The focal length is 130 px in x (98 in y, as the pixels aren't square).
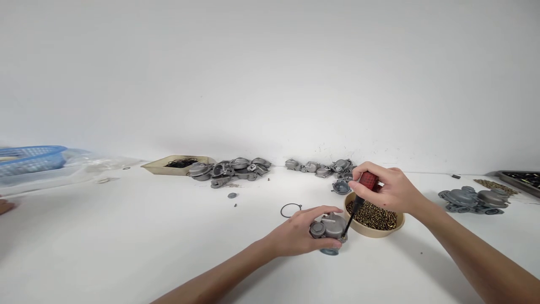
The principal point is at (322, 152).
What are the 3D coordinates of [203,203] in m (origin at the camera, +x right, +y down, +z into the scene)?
(-0.354, 0.200, 0.399)

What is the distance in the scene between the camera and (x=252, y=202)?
15.96 inches

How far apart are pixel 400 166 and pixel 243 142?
2.505ft

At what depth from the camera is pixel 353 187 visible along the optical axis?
0.680ft

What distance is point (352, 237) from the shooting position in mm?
306

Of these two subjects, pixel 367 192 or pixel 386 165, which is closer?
pixel 367 192

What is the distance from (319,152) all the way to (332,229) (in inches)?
14.46

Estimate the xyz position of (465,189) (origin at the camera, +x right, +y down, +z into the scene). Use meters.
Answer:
(0.420, 0.144, 0.393)

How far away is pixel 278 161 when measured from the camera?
0.612 meters

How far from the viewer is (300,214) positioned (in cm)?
26.1

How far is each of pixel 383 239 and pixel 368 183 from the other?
24.7cm

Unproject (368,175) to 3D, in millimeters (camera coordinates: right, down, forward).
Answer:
(70, 48, 205)

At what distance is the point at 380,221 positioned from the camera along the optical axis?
34.2 centimetres

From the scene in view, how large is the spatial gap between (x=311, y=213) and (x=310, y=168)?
1.018 ft

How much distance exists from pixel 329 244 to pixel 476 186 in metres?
0.663

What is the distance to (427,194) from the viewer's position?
487mm

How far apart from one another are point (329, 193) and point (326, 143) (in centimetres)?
24.8

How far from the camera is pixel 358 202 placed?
221 millimetres

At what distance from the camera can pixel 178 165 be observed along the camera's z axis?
56.9 centimetres

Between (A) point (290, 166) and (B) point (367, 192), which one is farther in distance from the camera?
(A) point (290, 166)
